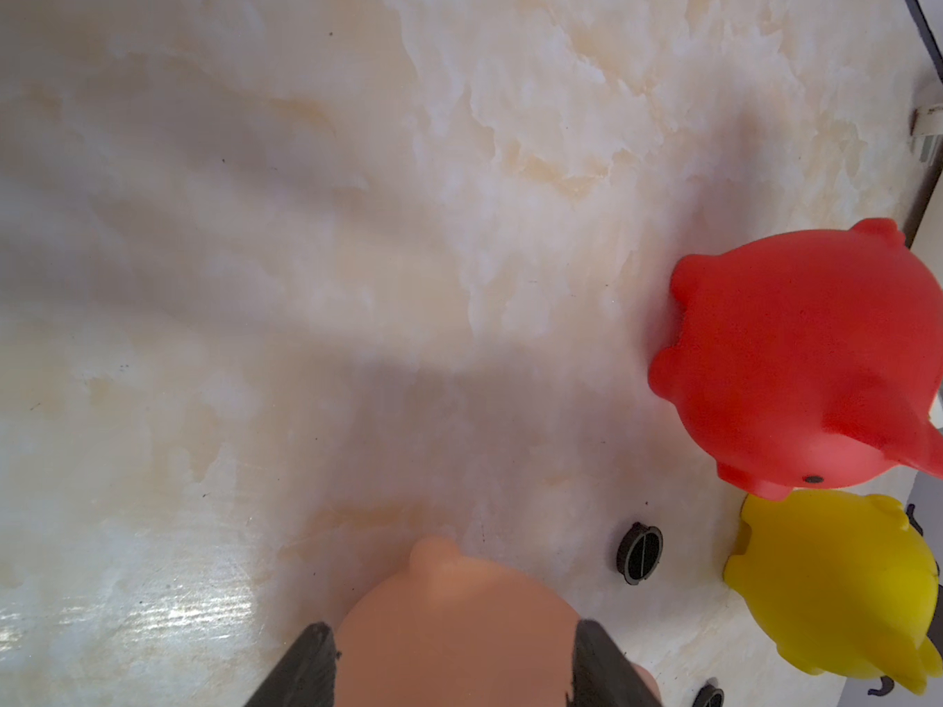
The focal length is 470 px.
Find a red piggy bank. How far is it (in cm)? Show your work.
Position in the image: (800, 372)
Edges: (787, 234), (812, 486)
Apparent size = sqrt((812 - 787)^2 + (486 - 234)^2) = 253 px
Physical size ≈ 10.5 cm
Distance = focal length * physical size / apparent size = 470 * 10.5 / 253 = 19.5 cm
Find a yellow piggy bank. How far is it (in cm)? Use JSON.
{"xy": [833, 569], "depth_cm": 29.6}
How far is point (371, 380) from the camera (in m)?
0.17
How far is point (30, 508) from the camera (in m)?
0.13
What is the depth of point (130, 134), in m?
0.12
